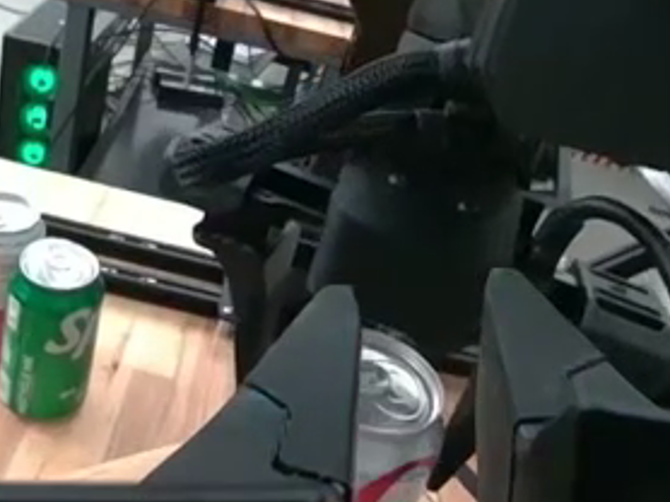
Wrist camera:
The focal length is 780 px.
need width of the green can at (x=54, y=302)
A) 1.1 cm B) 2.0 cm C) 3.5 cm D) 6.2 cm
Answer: D
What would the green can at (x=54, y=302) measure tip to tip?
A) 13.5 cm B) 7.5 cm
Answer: A
